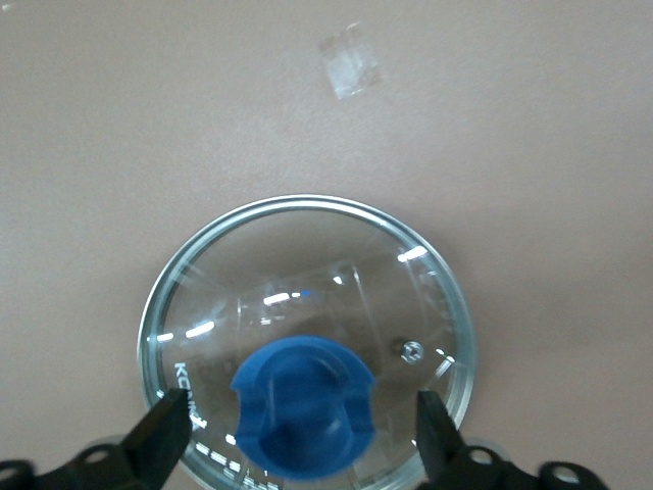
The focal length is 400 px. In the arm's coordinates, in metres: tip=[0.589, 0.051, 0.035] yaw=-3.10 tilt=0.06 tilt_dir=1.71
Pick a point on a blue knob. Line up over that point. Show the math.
Blue knob: at (304, 407)
Going straight down, the gripper lands at: (304, 399)
Error right in the image ≈ 0.000 m
Error up in the image ≈ -0.002 m
Image right, in the arm's axes = (cos(yaw), sin(yaw)) = (cos(-3.10), sin(-3.10)) = (-0.999, -0.042)
Image up, in the arm's axes = (-sin(yaw), cos(yaw)) = (0.042, -0.999)
Move = error right · image right + error up · image up = 0.000 · (-0.999, -0.042) + (-0.002) · (0.042, -0.999) = (0.000, 0.002) m
Target = tip + move = (0.589, 0.051) + (0.000, 0.002) = (0.589, 0.053) m
Distance to move = √(0.000² + 0.002²) = 0.002 m
Lined up to begin with (within 0.02 m)? 0.002 < 0.02, so yes
